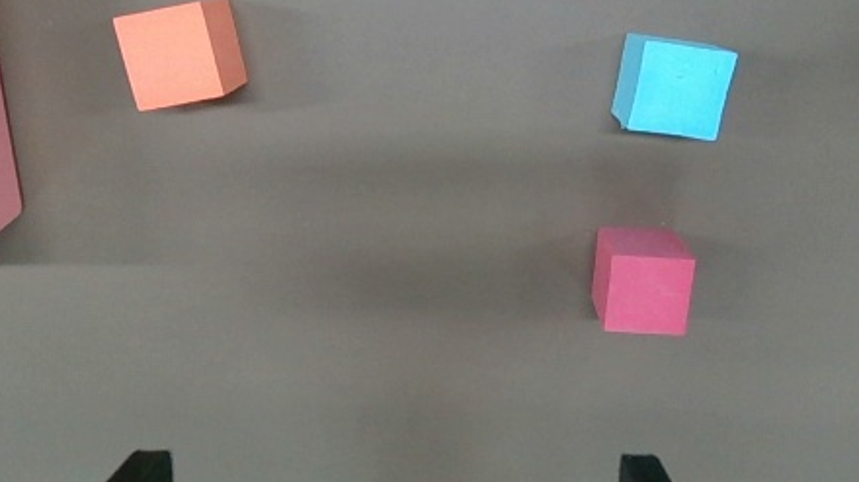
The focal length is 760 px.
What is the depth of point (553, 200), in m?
0.572
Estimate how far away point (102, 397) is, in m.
0.627
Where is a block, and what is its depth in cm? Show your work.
Location: (178, 49)
Opposite edges: (125, 65), (239, 43)
Size in the image = sqrt((239 - 125)^2 + (65 - 43)^2) = 116 px
True size ≈ 7.6 cm
Depth = focal length * true size / size in the image = 760 * 7.6 / 116 = 49.8 cm
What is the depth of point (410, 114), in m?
0.556
